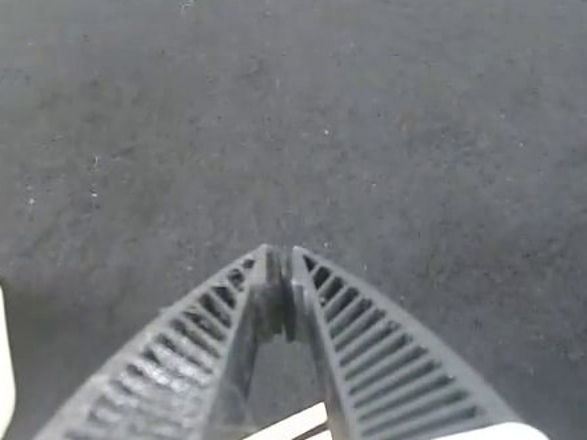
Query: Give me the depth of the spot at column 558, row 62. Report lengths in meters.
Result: 0.198 meters
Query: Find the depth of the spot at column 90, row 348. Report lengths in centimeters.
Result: 20.6 centimeters
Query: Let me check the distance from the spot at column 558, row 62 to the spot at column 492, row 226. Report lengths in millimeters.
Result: 65 millimeters
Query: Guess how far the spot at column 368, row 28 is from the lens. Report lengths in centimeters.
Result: 23.0 centimeters
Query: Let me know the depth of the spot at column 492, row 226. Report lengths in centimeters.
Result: 18.1 centimeters
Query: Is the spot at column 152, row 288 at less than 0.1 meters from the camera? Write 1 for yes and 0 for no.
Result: 0
